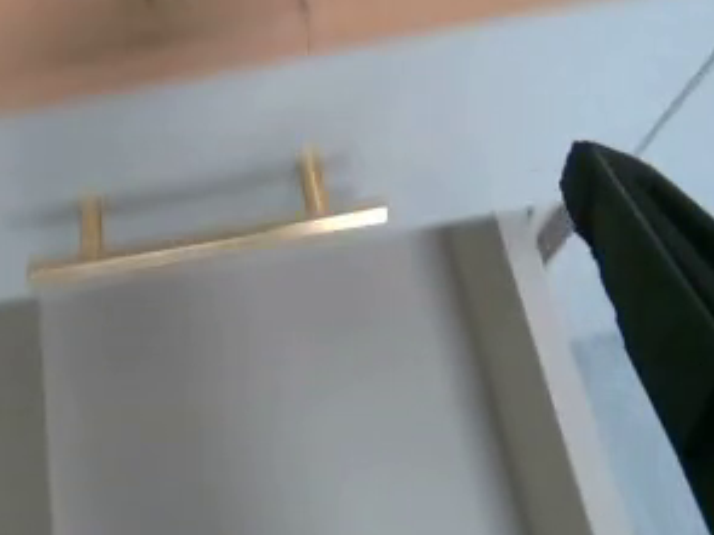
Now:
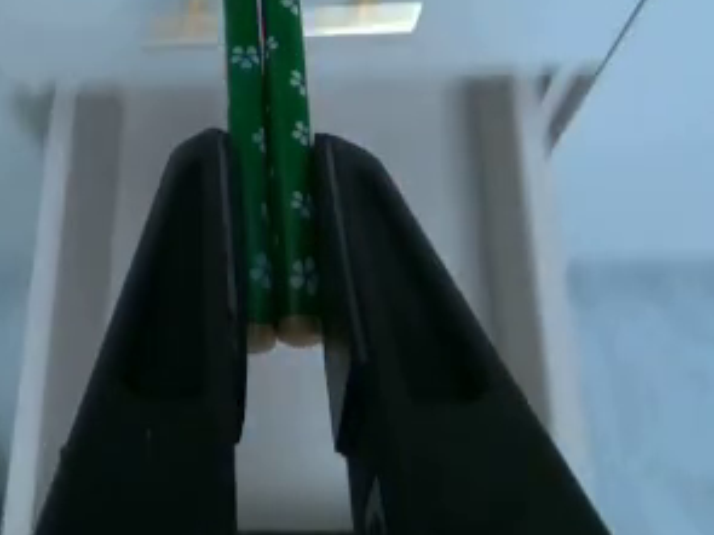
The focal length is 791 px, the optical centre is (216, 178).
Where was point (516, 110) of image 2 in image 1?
[500, 245]
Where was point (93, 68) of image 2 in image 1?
out of view
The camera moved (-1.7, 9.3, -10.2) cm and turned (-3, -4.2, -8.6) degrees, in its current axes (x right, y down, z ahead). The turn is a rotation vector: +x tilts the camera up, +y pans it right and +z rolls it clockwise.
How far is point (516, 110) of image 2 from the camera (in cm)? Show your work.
Same point in image 1: (500, 245)
Lens distortion: small
Without the rotation = (500, 245) rotated by (3, 4.2, 8.6) degrees = (555, 252)
Shift in y = 252 - 110 = 142 px
Pixels from centre = 252 - 178 = 74 px
Depth = (focal length * move down - pixels from centre * move ahead) / shift = (791 * 9.3 - 74 * (-10.2)) / 142 = (7356.3 - (-754.8)) / 142 = 8111.1 / 142 = 57.1 cm
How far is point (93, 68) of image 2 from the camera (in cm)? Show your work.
Same point in image 1: out of view, so can't triangulate
Estimated depth: about 52.5 cm
